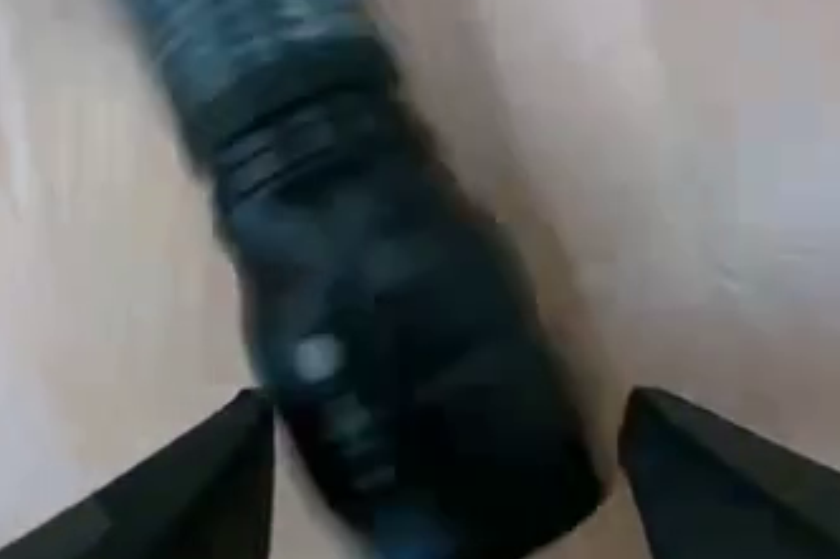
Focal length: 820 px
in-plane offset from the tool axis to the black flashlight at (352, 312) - Left: 1 cm, then up: 2 cm
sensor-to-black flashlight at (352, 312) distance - 9 cm
